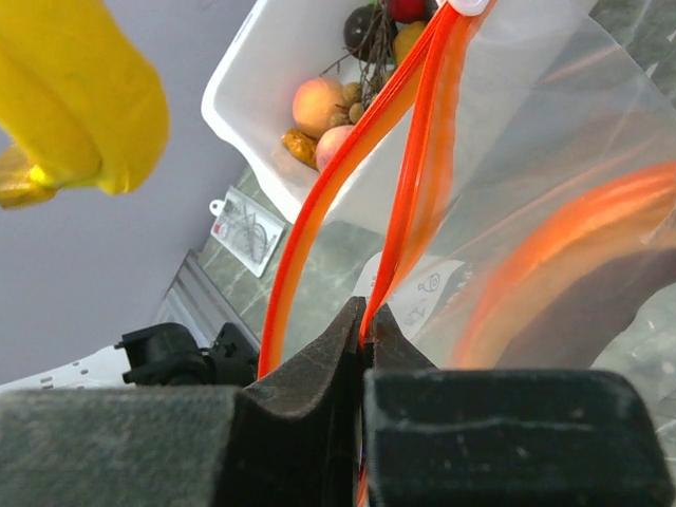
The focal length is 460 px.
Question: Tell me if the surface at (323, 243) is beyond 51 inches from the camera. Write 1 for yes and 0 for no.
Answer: 0

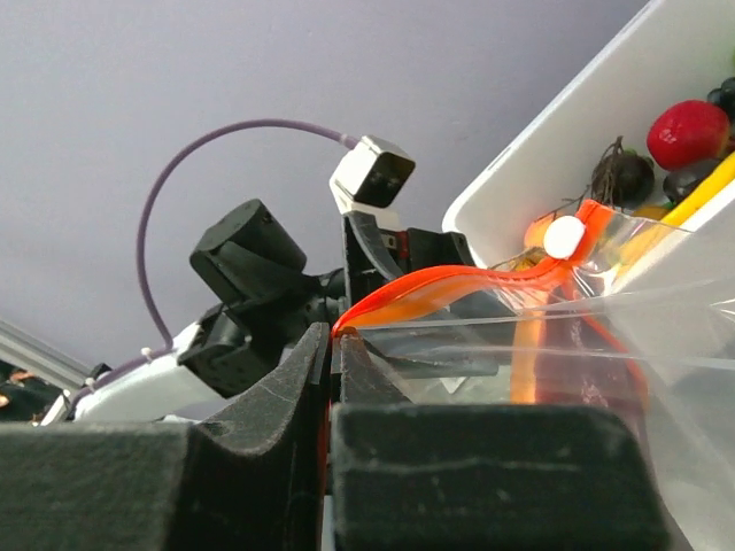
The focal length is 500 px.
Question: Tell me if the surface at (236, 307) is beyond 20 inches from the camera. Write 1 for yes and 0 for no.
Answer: 0

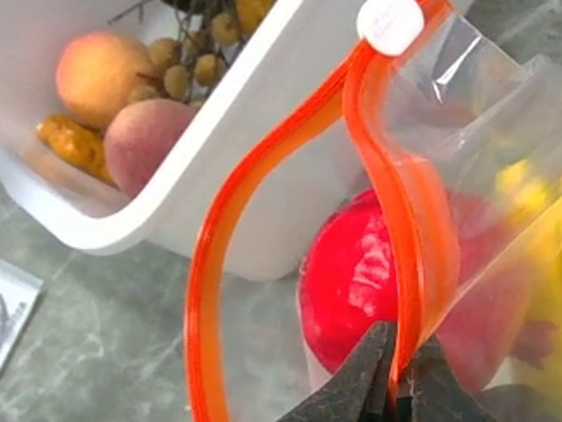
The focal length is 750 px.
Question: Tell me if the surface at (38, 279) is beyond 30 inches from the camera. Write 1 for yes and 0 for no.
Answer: 0

